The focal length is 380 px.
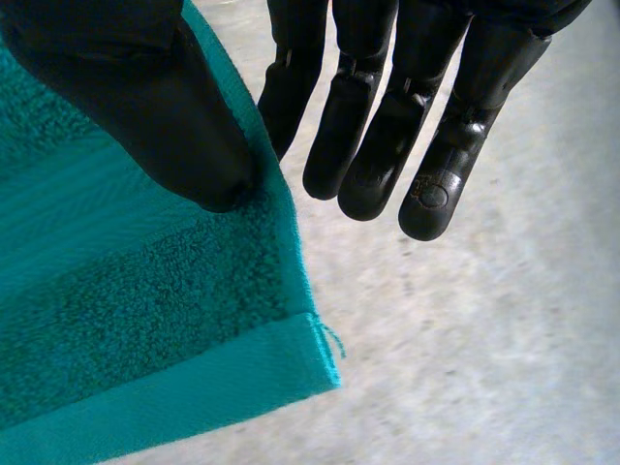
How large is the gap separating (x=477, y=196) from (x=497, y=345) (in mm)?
278

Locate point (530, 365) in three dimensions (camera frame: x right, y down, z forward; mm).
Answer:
(424, 259, 717)

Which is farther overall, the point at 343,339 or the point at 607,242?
the point at 607,242

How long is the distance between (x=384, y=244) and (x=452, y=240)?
5.64 inches

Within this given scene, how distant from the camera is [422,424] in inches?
24.43

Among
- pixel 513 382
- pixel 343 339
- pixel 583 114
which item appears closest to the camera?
pixel 343 339

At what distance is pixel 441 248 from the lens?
26.38 inches

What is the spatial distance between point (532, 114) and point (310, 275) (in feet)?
1.915

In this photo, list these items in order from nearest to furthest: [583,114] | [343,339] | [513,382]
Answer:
[343,339]
[513,382]
[583,114]

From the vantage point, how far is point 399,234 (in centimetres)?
64.2

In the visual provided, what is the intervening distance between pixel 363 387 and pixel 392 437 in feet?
0.320

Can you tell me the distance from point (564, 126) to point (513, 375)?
0.528 m

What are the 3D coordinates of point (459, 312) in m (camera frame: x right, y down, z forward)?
(0.269, 0.146, 0.670)

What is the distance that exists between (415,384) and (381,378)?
0.066 m

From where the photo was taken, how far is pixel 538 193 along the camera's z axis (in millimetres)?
764

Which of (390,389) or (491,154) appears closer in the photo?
(390,389)

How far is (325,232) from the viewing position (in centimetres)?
59.4

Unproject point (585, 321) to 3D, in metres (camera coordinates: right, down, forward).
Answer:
(0.573, 0.189, 0.776)

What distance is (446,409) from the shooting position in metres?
0.640

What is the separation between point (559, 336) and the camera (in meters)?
0.749

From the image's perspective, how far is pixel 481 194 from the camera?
2.380ft

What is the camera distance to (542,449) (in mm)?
710

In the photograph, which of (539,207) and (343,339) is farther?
(539,207)
